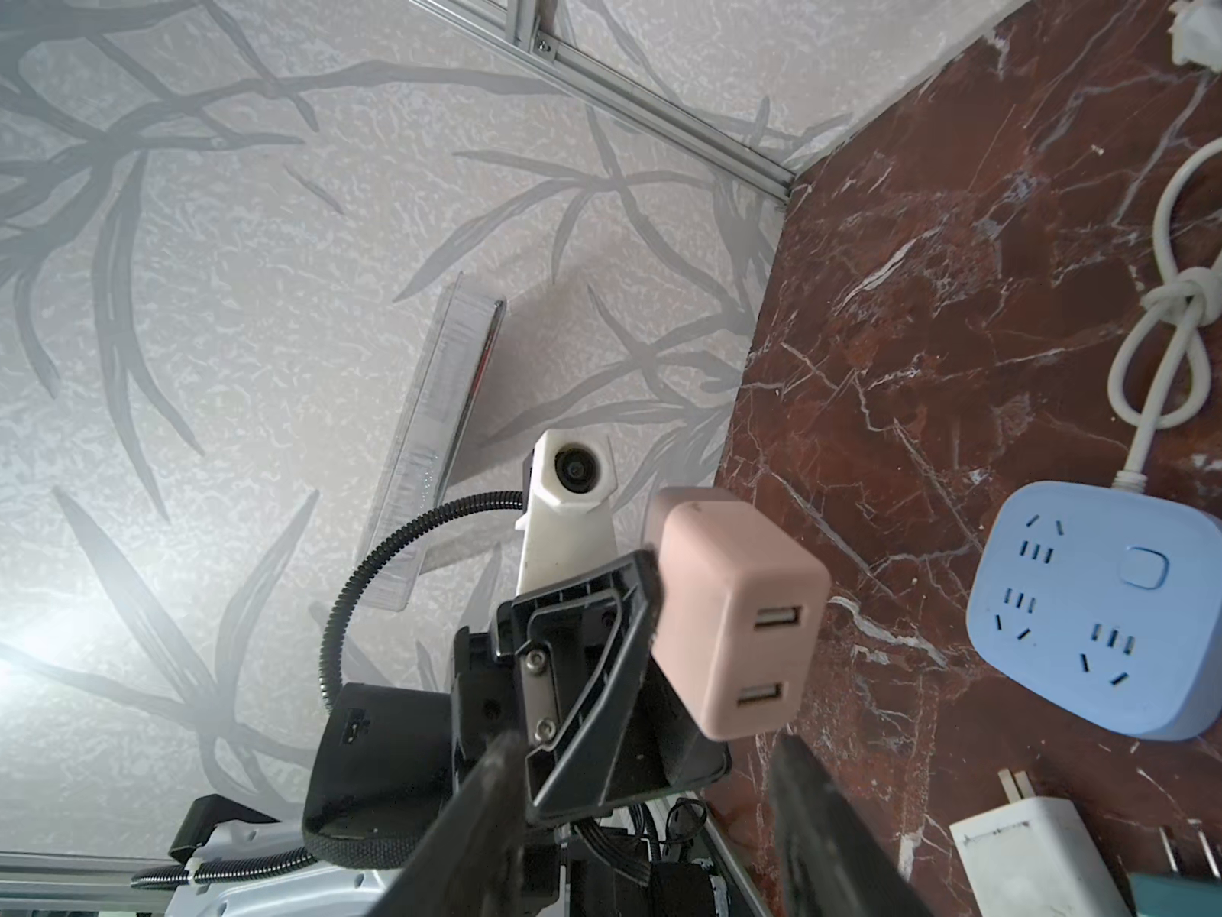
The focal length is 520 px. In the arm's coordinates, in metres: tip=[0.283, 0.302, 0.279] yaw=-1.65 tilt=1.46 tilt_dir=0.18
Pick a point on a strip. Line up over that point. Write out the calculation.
Strip: pixel (1107, 613)
Spot straight below the gripper: right of the image
Offset right in the image: about -0.006 m
Offset up in the image: about 0.090 m
Image right, in the arm's axes = (cos(yaw), sin(yaw)) = (cos(-1.65), sin(-1.65)) = (-0.079, -0.997)
Image up, in the arm's axes = (-sin(yaw), cos(yaw)) = (0.997, -0.079)
Move = offset right * image right + offset up * image up = -0.006 * (-0.079, -0.997) + 0.090 * (0.997, -0.079) = (0.090, -0.001) m
New position = tip + move = (0.283, 0.302) + (0.090, -0.001) = (0.373, 0.301) m
Length of the move = sqrt(0.090^2 + (-0.001)^2) = 0.090 m
Lined up already (within 0.02 m)? 0.090 >= 0.02, so no
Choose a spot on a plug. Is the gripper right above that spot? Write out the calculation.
Plug: pixel (725, 613)
Spot straight below the gripper: right of the image
Offset right in the image: about 0.016 m (as if seen from straight overhead; perspective puts the point's pixel left of the landing spot)
Offset up in the image: about 0.021 m
Image right, in the arm's axes = (cos(yaw), sin(yaw)) = (cos(-1.65), sin(-1.65)) = (-0.079, -0.997)
Image up, in the arm's axes = (-sin(yaw), cos(yaw)) = (0.997, -0.079)
Move = offset right * image right + offset up * image up = 0.016 * (-0.079, -0.997) + 0.021 * (0.997, -0.079) = (0.020, -0.018) m
New position = tip + move = (0.283, 0.302) + (0.020, -0.018) = (0.303, 0.284) m
Length of the move = sqrt(0.020^2 + (-0.018)^2) = 0.027 m
Lined up (within 0.02 m)? 0.027 >= 0.02, so no
